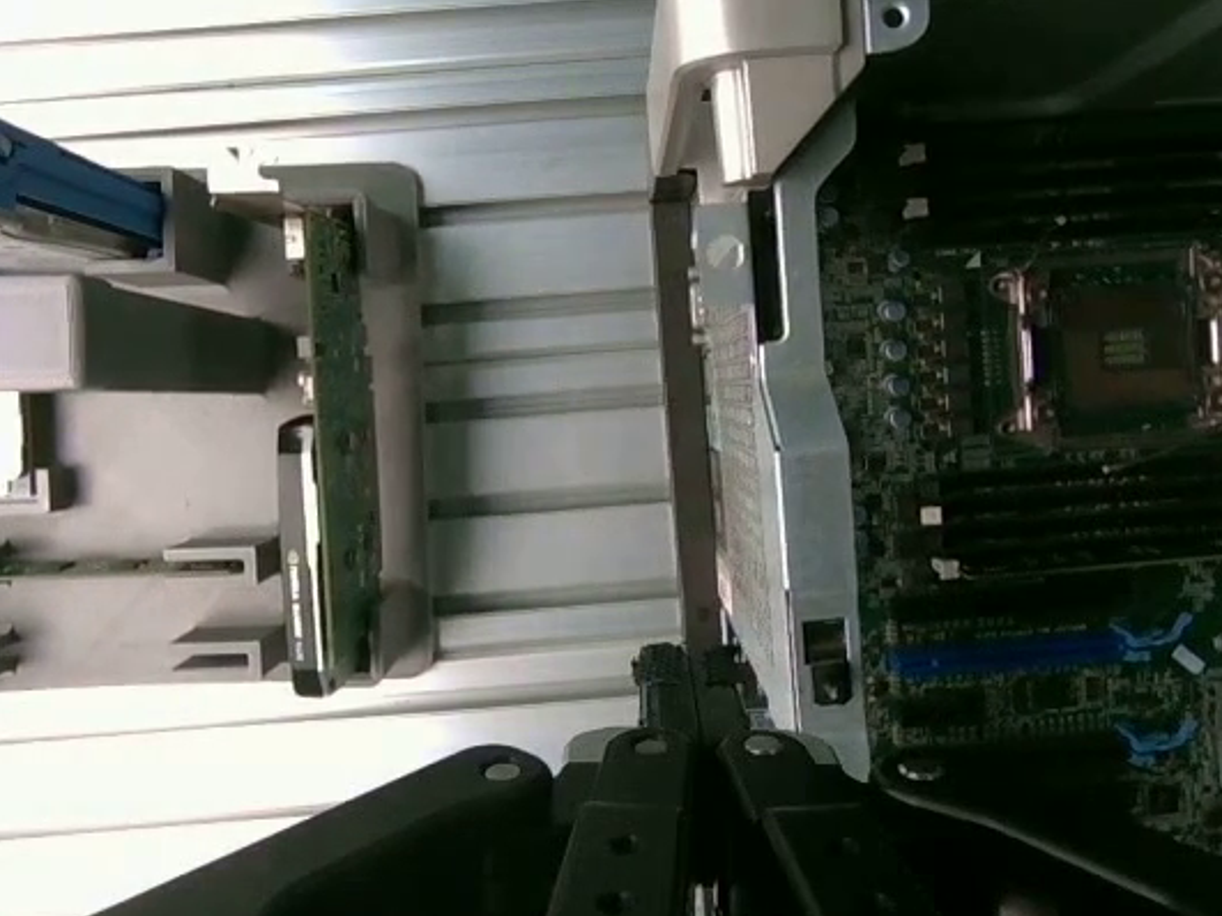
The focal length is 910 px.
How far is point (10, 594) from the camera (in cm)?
36.3
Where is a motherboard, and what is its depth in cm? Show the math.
Pixel: (1096, 321)
Opposite edges: (1096, 116), (1096, 781)
Size in pixels = 781 − 116 = 665 px
True size ≈ 26.3 cm
Distance from the camera = focal length × true size / size in pixels = 910 × 26.3 / 665 = 36.0 cm
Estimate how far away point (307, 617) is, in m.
0.29
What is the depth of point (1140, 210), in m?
0.35
